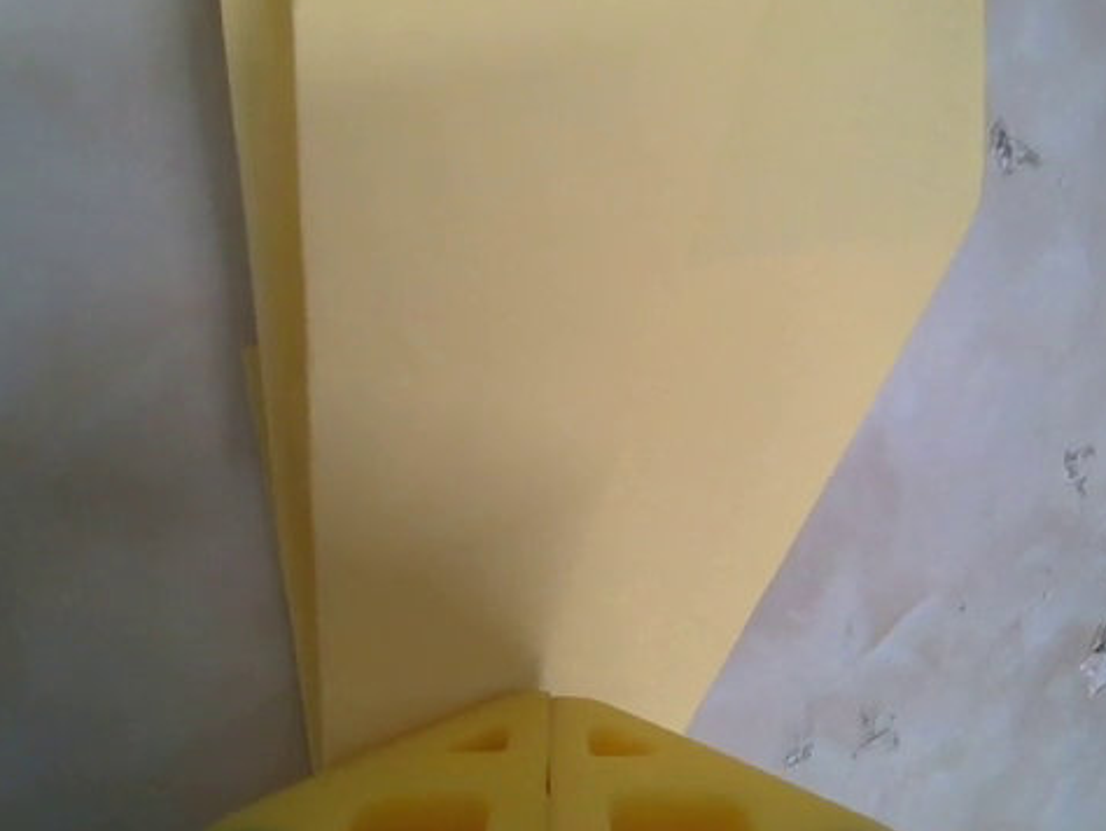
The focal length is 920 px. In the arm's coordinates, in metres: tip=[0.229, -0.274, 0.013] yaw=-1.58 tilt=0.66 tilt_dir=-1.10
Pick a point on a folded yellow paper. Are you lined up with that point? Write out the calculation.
Folded yellow paper: pixel (605, 262)
Going straight down, the gripper lands at: (537, 734)
Gap right in the picture ≈ 0.006 m
Gap up in the picture ≈ 0.049 m
Picture right, in the arm's axes = (cos(yaw), sin(yaw)) = (cos(-1.58), sin(-1.58)) = (-0.009, -1.000)
Picture up, in the arm's axes = (-sin(yaw), cos(yaw)) = (1.000, -0.009)
Move = gap right × picture right + gap up × picture up = 0.006 × (-0.009, -1.000) + 0.049 × (1.000, -0.009) = (0.049, -0.006) m
Target = tip + move = (0.229, -0.274) + (0.049, -0.006) = (0.278, -0.280) m
Length of the move = √(0.049² + (-0.006)²) = 0.049 m
Lined up (within 0.02 m)? 0.049 ≥ 0.02, so no
